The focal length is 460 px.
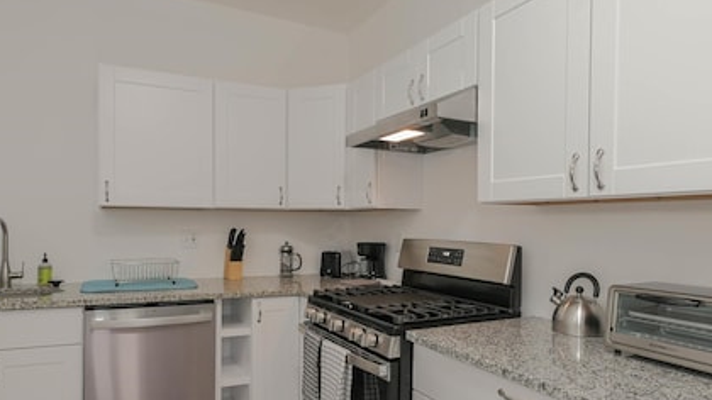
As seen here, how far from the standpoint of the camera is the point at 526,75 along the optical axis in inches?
69.3

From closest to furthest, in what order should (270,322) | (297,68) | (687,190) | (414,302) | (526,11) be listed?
1. (687,190)
2. (526,11)
3. (414,302)
4. (270,322)
5. (297,68)

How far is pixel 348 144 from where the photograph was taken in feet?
8.63

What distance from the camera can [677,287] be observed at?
4.81 ft

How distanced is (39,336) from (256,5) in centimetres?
247

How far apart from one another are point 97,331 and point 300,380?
1.17 metres

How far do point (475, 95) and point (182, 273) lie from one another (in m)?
2.19

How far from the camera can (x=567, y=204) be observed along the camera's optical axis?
1.96 m

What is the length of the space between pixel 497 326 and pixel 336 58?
8.44 ft

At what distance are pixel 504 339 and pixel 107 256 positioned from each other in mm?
2436

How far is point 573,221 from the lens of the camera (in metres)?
1.93

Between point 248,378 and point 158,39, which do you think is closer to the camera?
point 248,378

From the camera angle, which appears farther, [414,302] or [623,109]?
[414,302]

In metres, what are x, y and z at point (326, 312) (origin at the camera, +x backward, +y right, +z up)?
(-2.22, -0.15, -0.56)

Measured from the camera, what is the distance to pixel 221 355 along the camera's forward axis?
104 inches

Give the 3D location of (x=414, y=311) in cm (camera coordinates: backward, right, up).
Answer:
(-197, 25, -48)

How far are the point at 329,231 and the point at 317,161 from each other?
0.69 m

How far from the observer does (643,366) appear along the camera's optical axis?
4.36 feet

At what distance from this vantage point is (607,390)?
1.13 meters

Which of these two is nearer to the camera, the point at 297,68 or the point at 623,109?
the point at 623,109

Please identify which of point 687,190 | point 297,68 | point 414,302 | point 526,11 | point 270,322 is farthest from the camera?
point 297,68

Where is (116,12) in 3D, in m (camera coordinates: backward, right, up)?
(-2.96, -1.55, 1.20)

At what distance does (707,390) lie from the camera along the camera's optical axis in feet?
3.75
